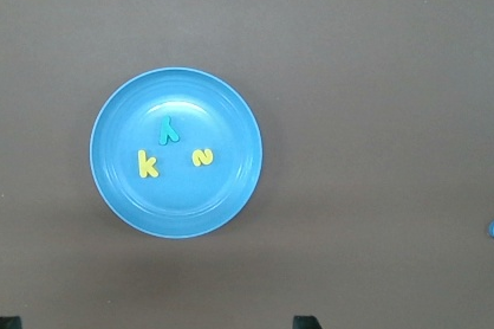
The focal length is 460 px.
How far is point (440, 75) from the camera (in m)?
0.54
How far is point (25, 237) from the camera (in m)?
0.56
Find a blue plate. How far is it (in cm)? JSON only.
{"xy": [175, 141], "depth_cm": 54.1}
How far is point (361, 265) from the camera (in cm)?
56.7
